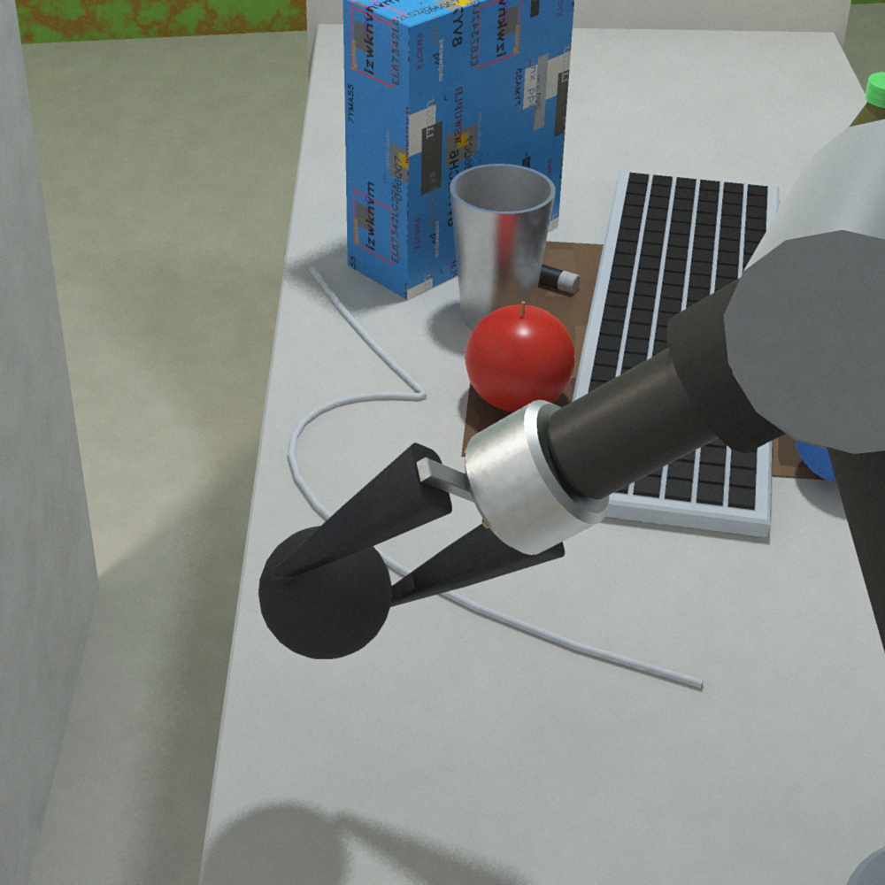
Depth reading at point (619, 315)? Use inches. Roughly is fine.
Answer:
I'd estimate 45 inches.
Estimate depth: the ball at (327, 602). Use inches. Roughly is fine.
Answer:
Around 29 inches.
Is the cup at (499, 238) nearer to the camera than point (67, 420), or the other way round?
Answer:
The cup at (499, 238) sits closer.
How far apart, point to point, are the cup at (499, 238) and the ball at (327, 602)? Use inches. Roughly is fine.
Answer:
I get 17 inches.
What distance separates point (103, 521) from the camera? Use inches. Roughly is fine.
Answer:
Approximately 85 inches.
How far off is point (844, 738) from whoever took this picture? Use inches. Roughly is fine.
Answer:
I'd estimate 33 inches.
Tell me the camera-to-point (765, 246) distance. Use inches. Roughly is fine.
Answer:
Somewhere near 21 inches.
